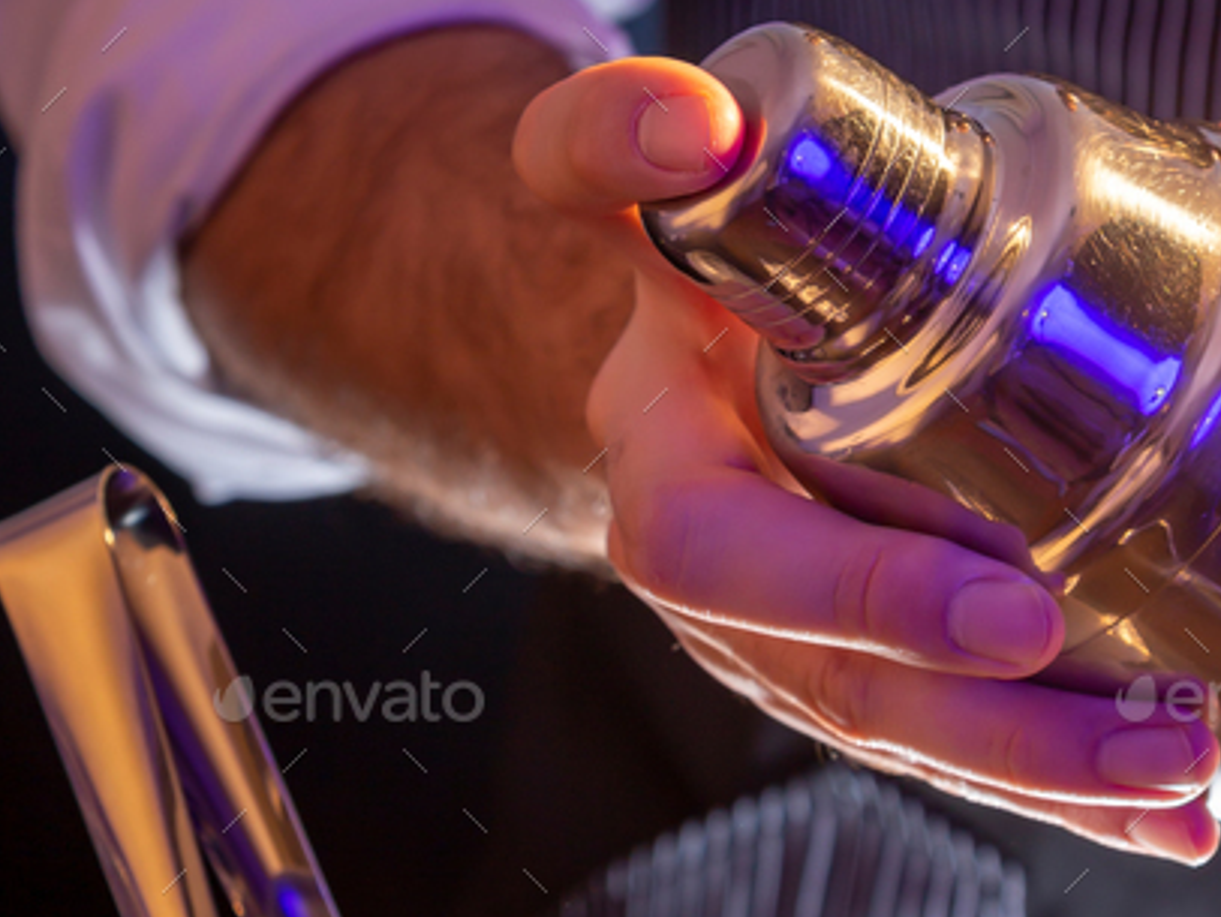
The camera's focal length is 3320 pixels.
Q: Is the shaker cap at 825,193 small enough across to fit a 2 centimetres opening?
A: no
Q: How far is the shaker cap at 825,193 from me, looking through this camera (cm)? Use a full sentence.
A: Seen from the camera, the shaker cap at 825,193 lies at a depth of 46.4 centimetres.
